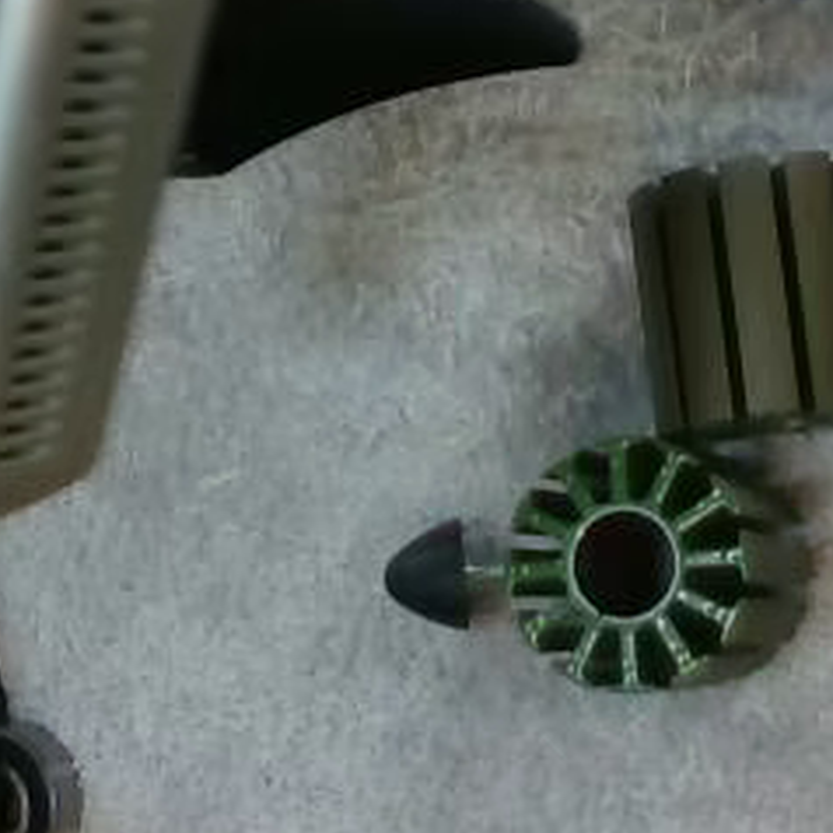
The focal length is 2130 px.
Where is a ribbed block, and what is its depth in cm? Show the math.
Pixel: (768, 292)
Edges: (748, 159), (786, 433)
Size in pixels = sqrt((786 - 748)^2 + (433 - 159)^2) = 277 px
True size ≈ 4.3 cm
Distance = focal length * true size / size in pixels = 2130 * 4.3 / 277 = 33.1 cm
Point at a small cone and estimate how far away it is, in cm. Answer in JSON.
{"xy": [428, 575], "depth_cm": 37.1}
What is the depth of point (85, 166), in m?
0.207
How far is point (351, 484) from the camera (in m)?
0.392
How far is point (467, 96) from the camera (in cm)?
38.8
